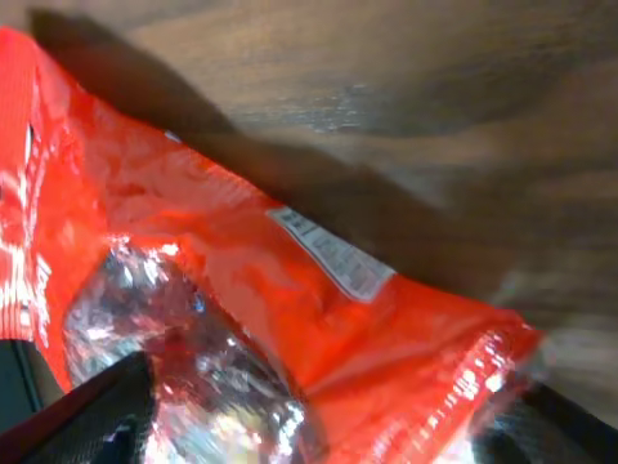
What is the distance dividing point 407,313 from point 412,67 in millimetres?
49

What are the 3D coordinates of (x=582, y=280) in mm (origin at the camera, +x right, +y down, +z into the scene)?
(53, 9, 81)

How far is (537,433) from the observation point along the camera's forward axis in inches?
2.70

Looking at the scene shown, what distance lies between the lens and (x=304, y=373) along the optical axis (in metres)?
0.072

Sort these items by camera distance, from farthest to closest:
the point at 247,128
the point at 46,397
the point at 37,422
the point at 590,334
the point at 46,397, the point at 247,128, the point at 590,334, the point at 37,422

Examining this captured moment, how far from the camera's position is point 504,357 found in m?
0.065

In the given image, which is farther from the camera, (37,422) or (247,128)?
(247,128)

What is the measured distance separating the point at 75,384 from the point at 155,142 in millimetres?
68

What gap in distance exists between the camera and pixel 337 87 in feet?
0.303

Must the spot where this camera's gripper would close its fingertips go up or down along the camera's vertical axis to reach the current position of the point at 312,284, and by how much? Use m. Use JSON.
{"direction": "up", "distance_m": 0.024}

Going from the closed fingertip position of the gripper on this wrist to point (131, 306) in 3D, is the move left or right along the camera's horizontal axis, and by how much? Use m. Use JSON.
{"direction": "left", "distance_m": 0.038}

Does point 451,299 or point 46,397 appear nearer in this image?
point 451,299

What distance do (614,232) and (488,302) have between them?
2.7cm

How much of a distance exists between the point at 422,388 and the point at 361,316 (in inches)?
0.68

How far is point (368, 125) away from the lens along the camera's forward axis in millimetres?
92

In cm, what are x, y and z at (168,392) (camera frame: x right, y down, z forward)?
(-3.0, 3.4, 8.9)

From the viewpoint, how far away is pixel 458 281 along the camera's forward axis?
0.092m

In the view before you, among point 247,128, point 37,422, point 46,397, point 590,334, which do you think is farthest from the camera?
point 46,397

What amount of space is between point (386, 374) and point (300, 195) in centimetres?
5.0

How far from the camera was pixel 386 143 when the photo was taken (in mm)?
91

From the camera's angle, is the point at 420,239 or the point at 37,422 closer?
the point at 37,422

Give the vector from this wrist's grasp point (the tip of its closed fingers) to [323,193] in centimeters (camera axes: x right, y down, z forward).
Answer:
(0.5, -4.4, 0.6)

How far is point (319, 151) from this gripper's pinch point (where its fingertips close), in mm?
54

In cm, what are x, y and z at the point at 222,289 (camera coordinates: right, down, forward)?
(-1.7, 1.1, 8.0)

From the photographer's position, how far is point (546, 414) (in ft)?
0.216

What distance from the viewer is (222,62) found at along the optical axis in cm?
10.3
